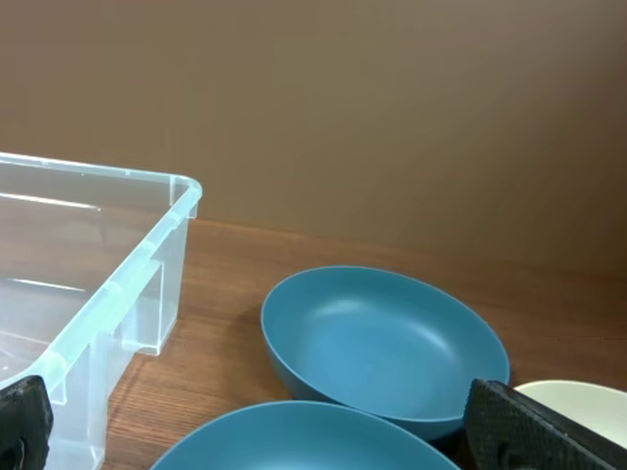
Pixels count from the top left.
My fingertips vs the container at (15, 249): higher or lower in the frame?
Lower.
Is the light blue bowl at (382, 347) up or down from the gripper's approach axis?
Down.
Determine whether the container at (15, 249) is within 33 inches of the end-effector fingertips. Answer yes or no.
Yes.
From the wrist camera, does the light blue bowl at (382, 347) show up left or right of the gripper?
Right.
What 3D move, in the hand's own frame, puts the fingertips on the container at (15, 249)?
10.2 inches to the left, 4.7 inches down and 12.5 inches forward.
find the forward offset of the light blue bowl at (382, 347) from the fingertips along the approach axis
10.4 inches.
